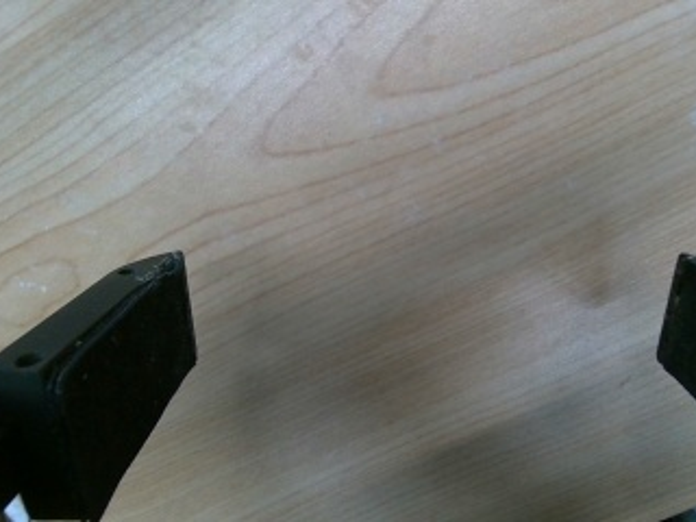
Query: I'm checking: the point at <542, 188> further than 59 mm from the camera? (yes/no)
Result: yes
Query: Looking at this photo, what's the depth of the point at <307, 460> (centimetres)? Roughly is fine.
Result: about 13 cm
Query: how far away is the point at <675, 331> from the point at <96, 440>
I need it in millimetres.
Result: about 95 mm
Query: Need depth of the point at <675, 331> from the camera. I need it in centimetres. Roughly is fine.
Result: about 8 cm
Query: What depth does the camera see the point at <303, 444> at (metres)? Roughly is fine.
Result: about 0.13 m
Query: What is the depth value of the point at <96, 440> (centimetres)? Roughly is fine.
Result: about 6 cm
